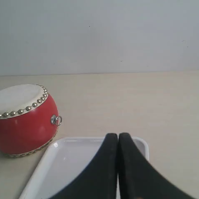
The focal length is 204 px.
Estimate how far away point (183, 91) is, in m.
0.53
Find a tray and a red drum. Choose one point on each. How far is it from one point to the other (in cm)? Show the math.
Tray: pixel (55, 165), depth ~ 36.1 cm
Red drum: pixel (19, 120), depth ~ 34.9 cm
Difference across the image ~ 9.9 cm
Depth difference = 36.1 - 34.9 = 1.2 cm
Total distance = sqrt(difference across the image**2 + depth difference**2) = sqrt(9.9**2 + 1.2**2) = 10.0 cm
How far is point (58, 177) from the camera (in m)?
0.34
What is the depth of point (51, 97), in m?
0.41
